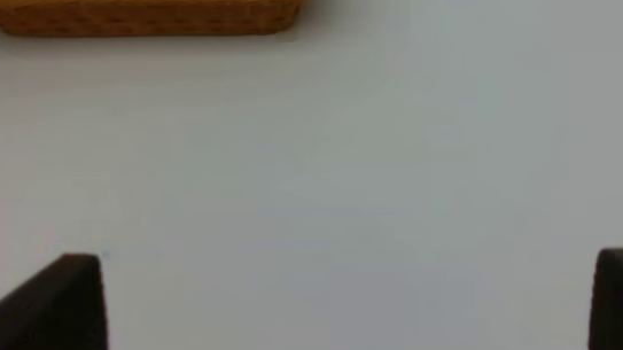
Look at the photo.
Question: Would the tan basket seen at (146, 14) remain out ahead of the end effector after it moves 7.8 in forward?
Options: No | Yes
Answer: Yes

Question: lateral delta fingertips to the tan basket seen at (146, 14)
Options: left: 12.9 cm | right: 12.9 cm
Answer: left: 12.9 cm

